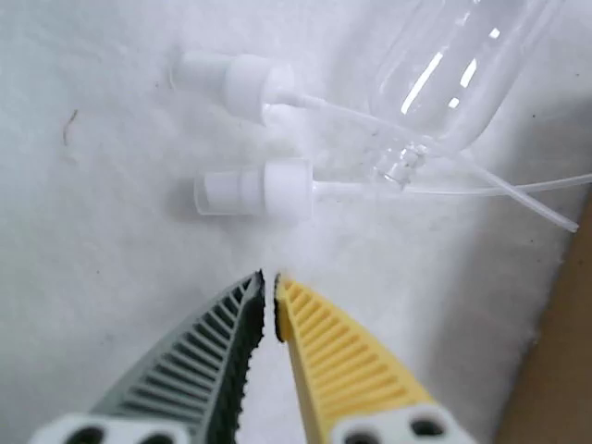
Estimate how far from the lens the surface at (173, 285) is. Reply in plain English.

From where the picture was taken, the surface at (173, 285) is about 157 mm away.

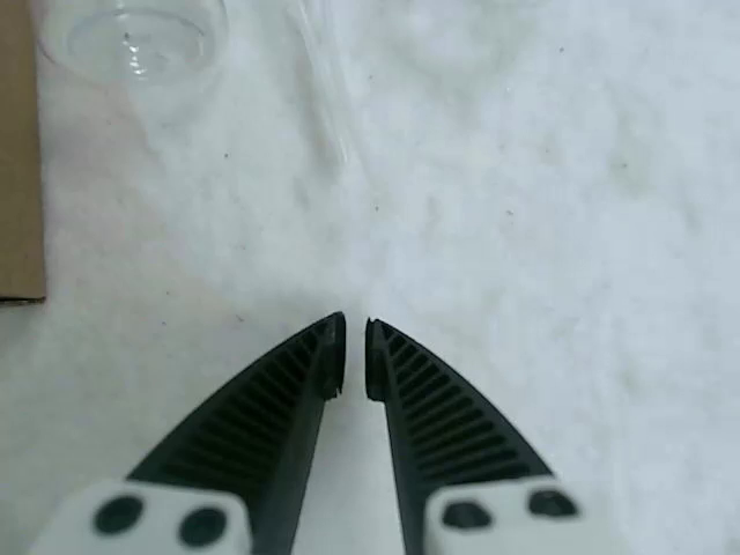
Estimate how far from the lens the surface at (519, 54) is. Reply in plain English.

From where the picture was taken, the surface at (519, 54) is about 217 mm away.

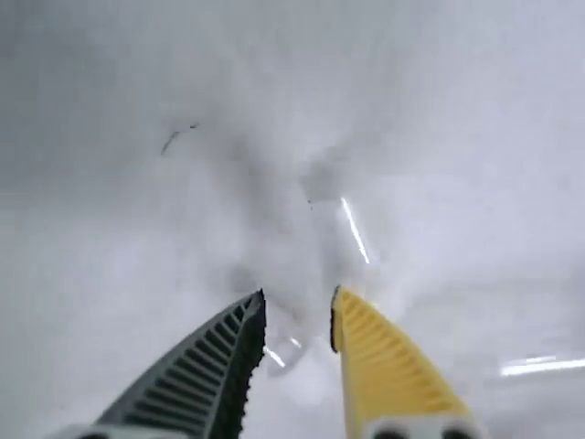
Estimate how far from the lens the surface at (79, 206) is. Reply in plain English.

From where the picture was taken, the surface at (79, 206) is about 134 mm away.

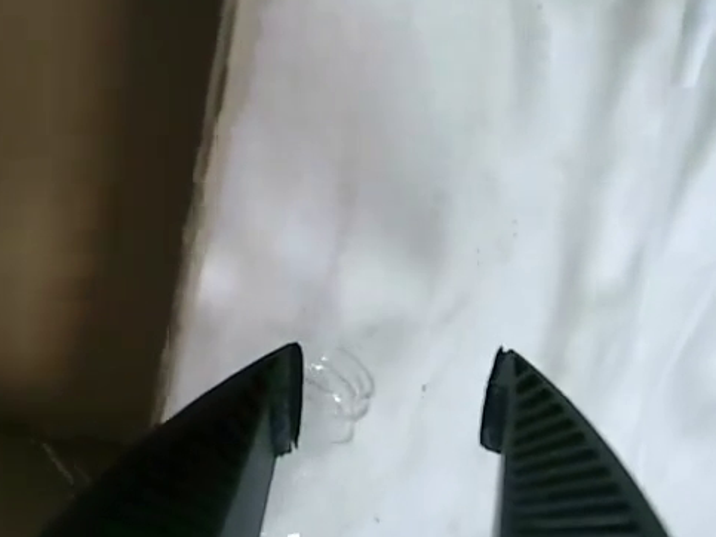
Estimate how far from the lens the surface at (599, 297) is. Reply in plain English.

From where the picture was taken, the surface at (599, 297) is about 140 mm away.

